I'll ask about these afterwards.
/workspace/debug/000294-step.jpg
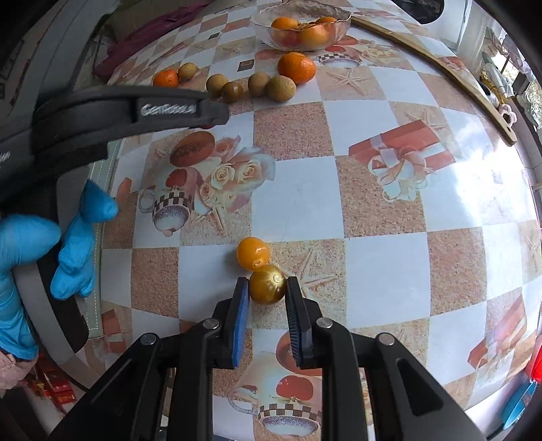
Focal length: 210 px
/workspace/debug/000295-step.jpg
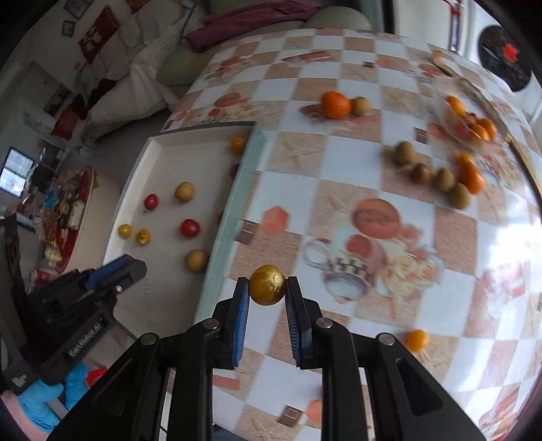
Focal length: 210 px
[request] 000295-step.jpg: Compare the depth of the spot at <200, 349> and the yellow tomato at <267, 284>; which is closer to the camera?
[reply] the spot at <200, 349>
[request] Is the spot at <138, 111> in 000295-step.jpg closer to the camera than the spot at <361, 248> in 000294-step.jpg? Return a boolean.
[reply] false
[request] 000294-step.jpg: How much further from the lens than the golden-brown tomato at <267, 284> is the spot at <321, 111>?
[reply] approx. 0.040 metres
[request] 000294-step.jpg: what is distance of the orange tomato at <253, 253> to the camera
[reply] approx. 0.133 metres
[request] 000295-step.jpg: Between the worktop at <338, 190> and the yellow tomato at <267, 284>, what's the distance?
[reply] approx. 0.137 metres
